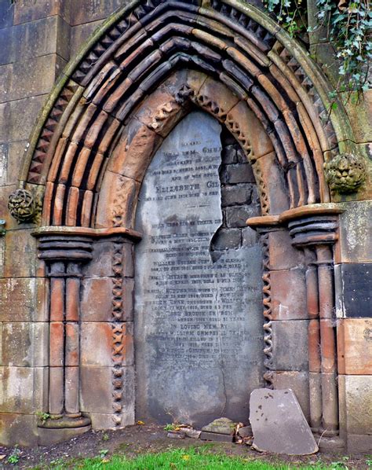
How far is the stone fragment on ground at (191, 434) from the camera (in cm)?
553.5
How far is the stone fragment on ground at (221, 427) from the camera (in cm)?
538.3
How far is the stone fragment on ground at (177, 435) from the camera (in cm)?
556.6
